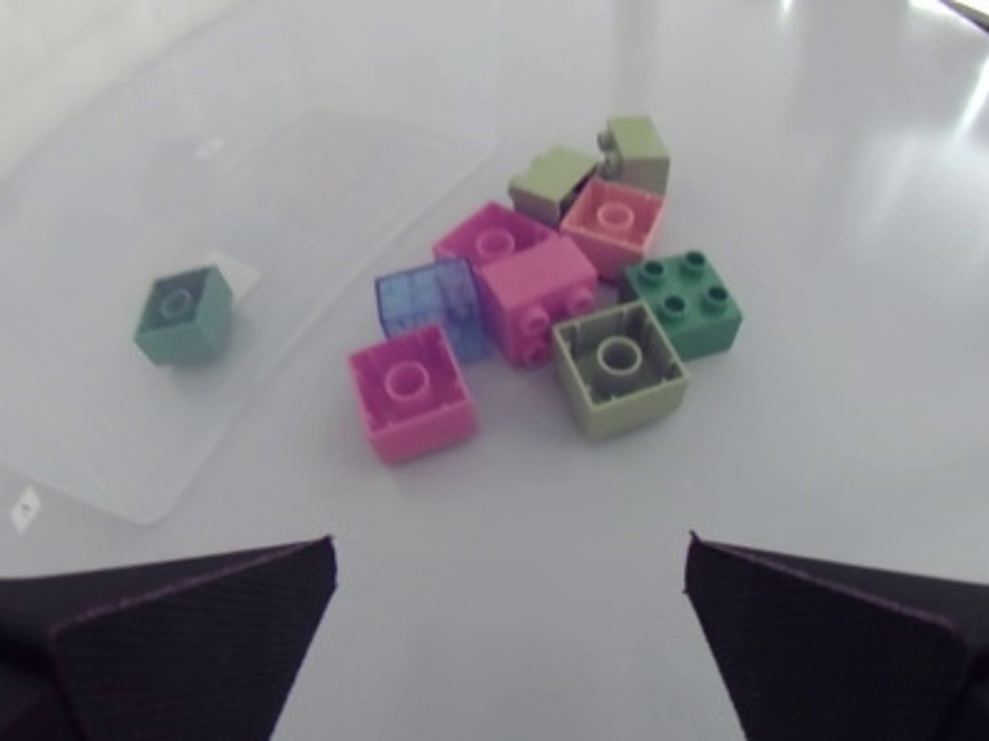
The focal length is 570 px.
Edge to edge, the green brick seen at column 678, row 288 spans 4.1 cm.
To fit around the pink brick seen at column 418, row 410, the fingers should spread 3.1 cm.
